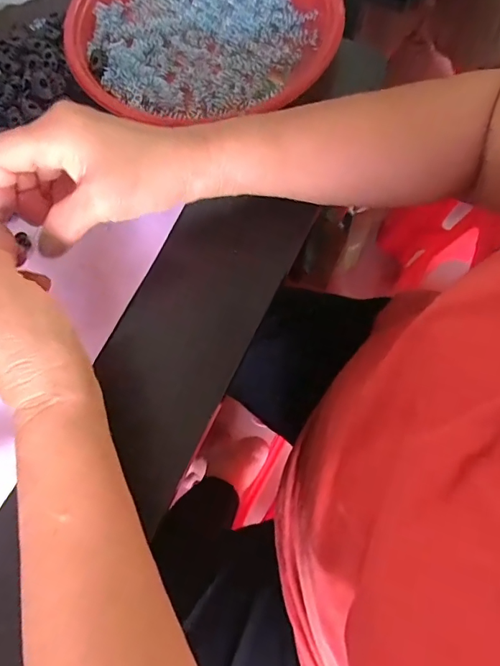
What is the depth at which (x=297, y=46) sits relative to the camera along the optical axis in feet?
1.27

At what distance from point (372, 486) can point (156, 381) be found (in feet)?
1.01

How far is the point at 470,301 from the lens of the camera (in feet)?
0.84

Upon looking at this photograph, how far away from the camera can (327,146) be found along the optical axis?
29.1 cm

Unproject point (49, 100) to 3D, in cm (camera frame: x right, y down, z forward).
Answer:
(-16.8, -19.4, 35.4)

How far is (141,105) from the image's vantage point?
365mm

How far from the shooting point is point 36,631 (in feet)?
0.66

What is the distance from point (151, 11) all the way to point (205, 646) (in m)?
0.60

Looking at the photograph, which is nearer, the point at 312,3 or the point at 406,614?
the point at 406,614

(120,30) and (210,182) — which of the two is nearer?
(210,182)

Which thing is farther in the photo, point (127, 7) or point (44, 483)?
point (127, 7)

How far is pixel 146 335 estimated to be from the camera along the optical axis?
1.703 feet

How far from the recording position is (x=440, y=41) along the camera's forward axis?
2.517ft

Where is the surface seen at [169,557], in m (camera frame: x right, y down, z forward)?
(-0.083, 0.228, 0.475)

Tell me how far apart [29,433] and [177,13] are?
1.268 ft

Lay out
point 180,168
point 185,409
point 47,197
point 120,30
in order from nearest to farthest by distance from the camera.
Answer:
point 180,168, point 47,197, point 120,30, point 185,409

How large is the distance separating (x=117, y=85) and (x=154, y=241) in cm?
15.5

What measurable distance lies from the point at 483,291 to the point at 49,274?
284 mm

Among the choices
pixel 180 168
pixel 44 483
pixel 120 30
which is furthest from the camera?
pixel 120 30

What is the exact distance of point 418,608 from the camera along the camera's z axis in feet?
0.70

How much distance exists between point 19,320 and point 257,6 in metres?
0.35

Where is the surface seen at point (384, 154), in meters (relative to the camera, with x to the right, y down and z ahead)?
(0.089, -0.119, 0.299)

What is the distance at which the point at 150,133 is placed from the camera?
0.828 ft
